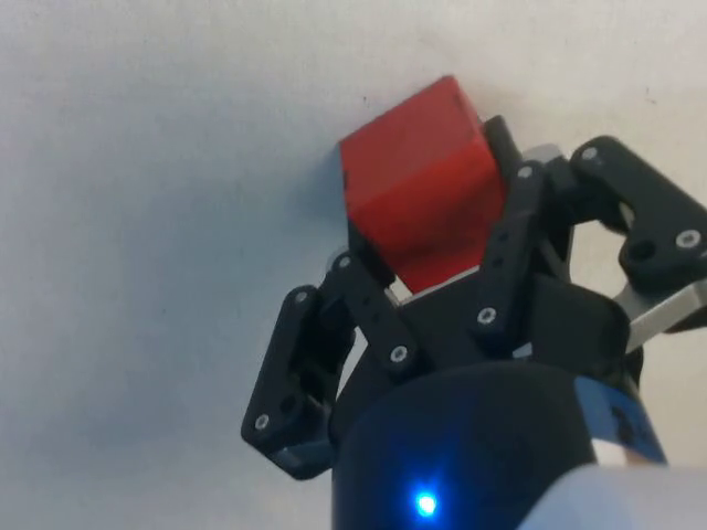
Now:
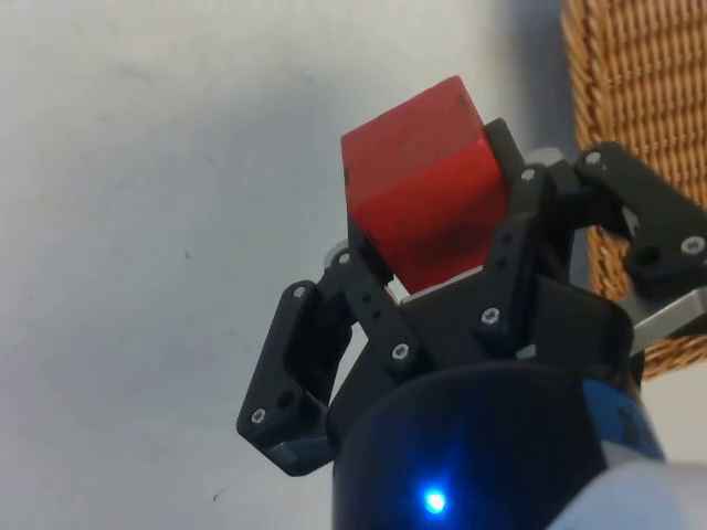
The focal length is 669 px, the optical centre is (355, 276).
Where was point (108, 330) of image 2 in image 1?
[246, 366]
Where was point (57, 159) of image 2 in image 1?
[281, 141]
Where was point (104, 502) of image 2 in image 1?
out of view
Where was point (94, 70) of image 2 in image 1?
[387, 28]
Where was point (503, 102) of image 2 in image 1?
out of view
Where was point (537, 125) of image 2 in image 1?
out of view
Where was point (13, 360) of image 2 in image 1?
[108, 383]
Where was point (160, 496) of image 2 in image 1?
out of view
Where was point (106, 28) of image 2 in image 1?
out of view
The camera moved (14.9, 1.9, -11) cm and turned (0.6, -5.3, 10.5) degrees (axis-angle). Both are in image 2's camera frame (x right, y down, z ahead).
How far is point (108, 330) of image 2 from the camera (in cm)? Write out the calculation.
Same point in image 1: (246, 366)
Lens distortion: small
Without the rotation = (246, 366) rotated by (-0.6, 5.3, -10.5) degrees = (327, 385)
Parallax in x = 327 − 108 = 219 px
Pixels from centre = 327 − 355 = -28 px
Depth = (focal length × move right − pixels from centre × move ahead) / parallax = (669 × 14.9 − (-28) × (-11)) / 219 = (9968.1 − 308) / 219 = 9660.1 / 219 = 44.1 cm
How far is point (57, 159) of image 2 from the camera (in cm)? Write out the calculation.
Same point in image 1: (281, 141)
Lens distortion: small
Without the rotation = (281, 141) rotated by (-0.6, 5.3, -10.5) degrees = (320, 159)
Parallax in x = 320 − 57 = 263 px
Pixels from centre = 320 − 355 = -35 px
Depth = (focal length × move right − pixels from centre × move ahead) / parallax = (669 × 14.9 − (-35) × (-11)) / 263 = (9968.1 − 385) / 263 = 9583.1 / 263 = 36.4 cm
